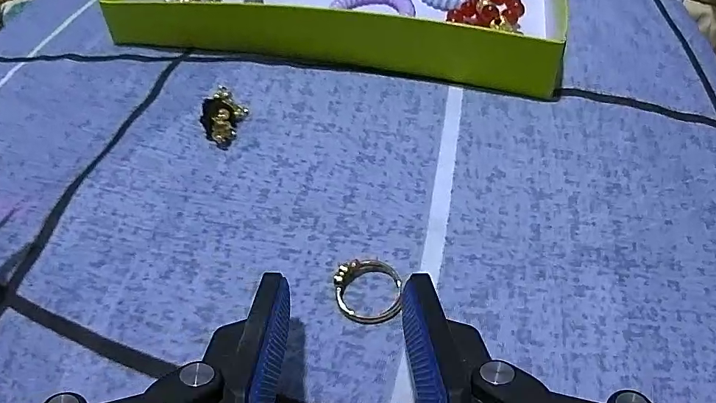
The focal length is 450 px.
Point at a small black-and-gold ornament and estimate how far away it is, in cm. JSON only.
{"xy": [223, 116], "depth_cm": 19.7}
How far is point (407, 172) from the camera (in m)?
0.178
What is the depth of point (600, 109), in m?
0.193
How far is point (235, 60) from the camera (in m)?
0.238
